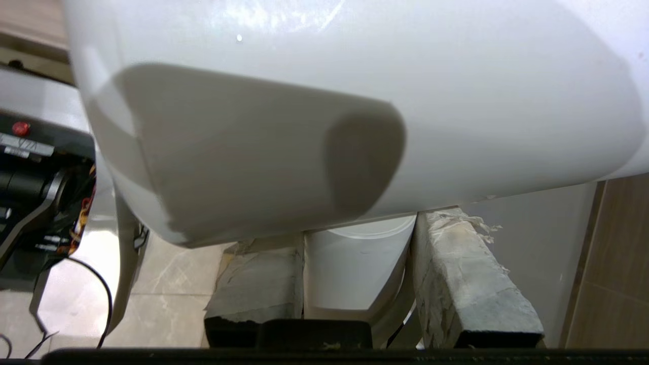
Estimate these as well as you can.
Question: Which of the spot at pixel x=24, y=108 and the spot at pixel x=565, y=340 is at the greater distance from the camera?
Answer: the spot at pixel x=565, y=340

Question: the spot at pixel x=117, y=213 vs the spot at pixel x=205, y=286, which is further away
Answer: the spot at pixel x=205, y=286

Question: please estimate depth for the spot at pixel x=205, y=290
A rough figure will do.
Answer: 113 centimetres

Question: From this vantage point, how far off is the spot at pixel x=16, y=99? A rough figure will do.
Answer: 68 centimetres

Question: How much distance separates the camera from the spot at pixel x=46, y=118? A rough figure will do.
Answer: 70 centimetres

